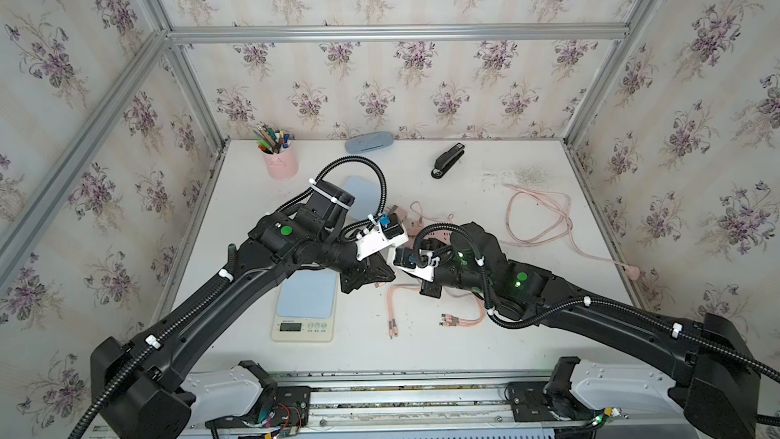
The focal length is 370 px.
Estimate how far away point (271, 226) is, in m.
0.52
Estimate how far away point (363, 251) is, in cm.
62.1
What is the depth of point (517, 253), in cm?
96.8
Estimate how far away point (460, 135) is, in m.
1.25
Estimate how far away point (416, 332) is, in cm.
83.6
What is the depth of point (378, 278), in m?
0.67
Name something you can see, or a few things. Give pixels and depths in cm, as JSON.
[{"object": "black stapler", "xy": [444, 162], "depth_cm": 110.4}, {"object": "blue glasses case", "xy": [359, 144], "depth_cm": 116.9}, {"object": "coloured pens bunch", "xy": [272, 142], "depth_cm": 107.4}, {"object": "pink pen holder cup", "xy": [284, 165], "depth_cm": 105.5}]
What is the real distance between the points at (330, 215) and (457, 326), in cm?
46.6
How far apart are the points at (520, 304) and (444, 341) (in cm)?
35.0
